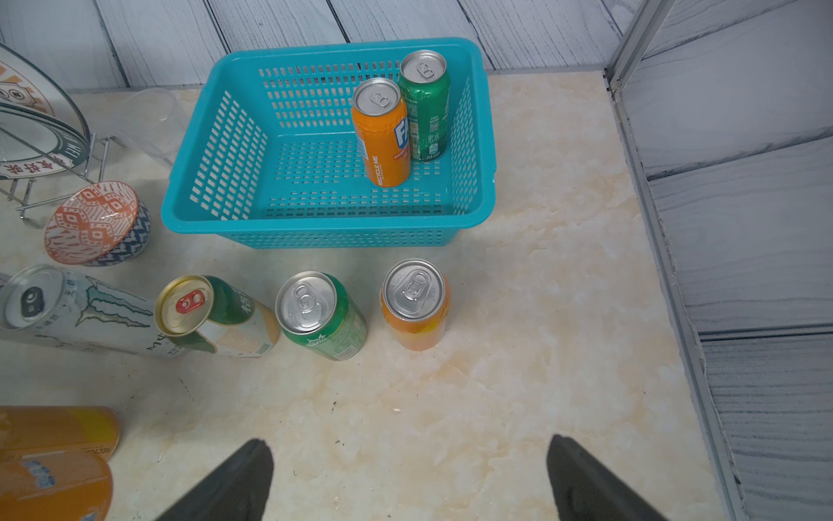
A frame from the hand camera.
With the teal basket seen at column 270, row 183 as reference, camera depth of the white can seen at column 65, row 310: closer.
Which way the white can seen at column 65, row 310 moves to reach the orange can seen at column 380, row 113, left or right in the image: right.
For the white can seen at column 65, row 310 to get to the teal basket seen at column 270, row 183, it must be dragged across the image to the right.
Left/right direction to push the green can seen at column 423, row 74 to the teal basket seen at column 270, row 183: left.
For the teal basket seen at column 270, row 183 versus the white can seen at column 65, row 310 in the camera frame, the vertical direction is up.
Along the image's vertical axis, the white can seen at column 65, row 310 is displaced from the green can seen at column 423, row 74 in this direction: down.
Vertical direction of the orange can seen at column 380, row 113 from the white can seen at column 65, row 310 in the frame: up
